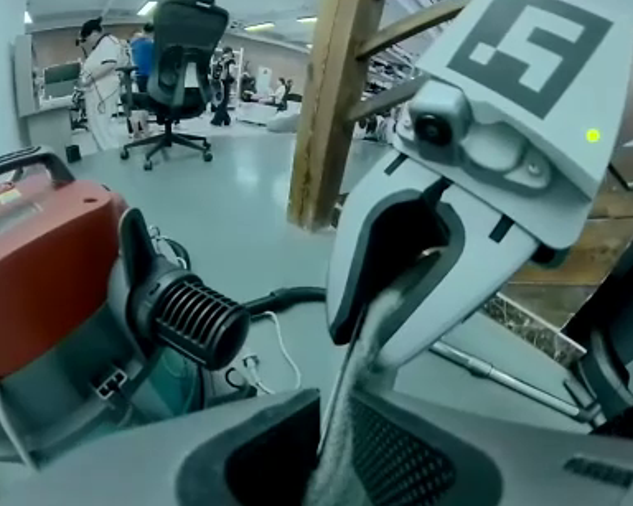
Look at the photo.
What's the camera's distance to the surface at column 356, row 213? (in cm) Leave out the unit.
14.1
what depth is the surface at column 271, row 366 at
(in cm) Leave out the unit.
51.7
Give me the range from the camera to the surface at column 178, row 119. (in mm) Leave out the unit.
1419
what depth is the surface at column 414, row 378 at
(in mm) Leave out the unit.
535
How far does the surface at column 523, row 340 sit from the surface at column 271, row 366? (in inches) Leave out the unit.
33.0
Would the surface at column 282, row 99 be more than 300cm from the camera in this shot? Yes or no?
Yes
